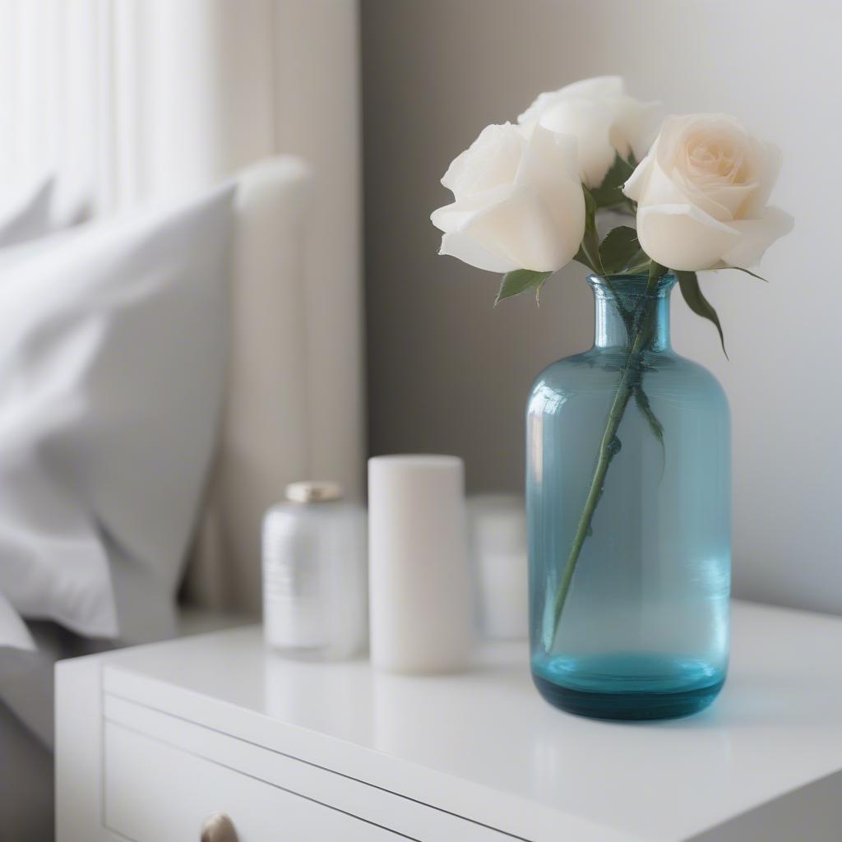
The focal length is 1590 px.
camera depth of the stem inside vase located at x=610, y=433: 93 cm
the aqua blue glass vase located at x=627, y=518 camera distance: 93 cm
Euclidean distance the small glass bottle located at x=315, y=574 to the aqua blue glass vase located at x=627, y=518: 27 cm
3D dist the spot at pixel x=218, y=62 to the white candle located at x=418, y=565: 56 cm
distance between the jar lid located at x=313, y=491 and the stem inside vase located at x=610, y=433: 27 cm
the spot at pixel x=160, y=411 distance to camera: 130 cm
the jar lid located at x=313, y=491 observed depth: 112 cm
